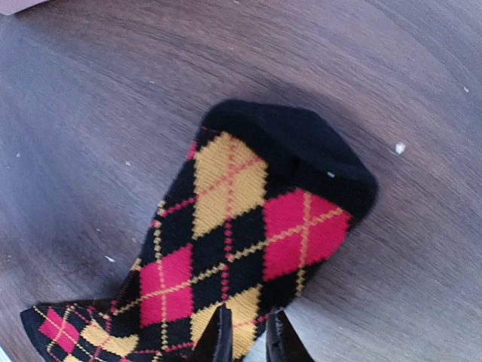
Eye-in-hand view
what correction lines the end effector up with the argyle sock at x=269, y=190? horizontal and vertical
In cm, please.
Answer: right 0.8 and up 4.2
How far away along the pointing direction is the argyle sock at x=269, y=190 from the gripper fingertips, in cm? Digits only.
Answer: 2.9
